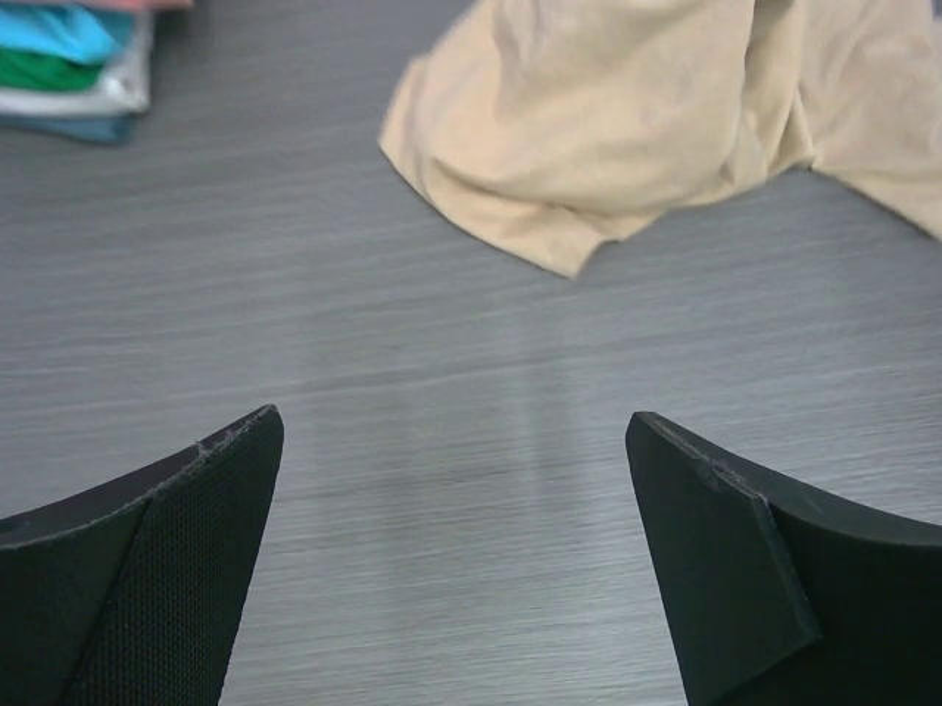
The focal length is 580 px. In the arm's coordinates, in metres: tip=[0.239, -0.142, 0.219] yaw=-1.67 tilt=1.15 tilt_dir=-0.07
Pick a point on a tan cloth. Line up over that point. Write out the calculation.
Tan cloth: pixel (554, 124)
Spot straight below the gripper: (485, 476)
Gap right in the picture ≈ 0.045 m
Gap up in the picture ≈ 0.197 m
Picture right, in the arm's axes = (cos(yaw), sin(yaw)) = (cos(-1.67), sin(-1.67)) = (-0.099, -0.995)
Picture up, in the arm's axes = (-sin(yaw), cos(yaw)) = (0.995, -0.099)
Move = gap right * picture right + gap up * picture up = 0.045 * (-0.099, -0.995) + 0.197 * (0.995, -0.099) = (0.192, -0.064) m
Goal = tip + move = (0.239, -0.142) + (0.192, -0.064) = (0.431, -0.206) m
Length of the move = sqrt(0.192^2 + (-0.064)^2) = 0.202 m
Already lined up (within 0.02 m)? 0.202 >= 0.02, so no
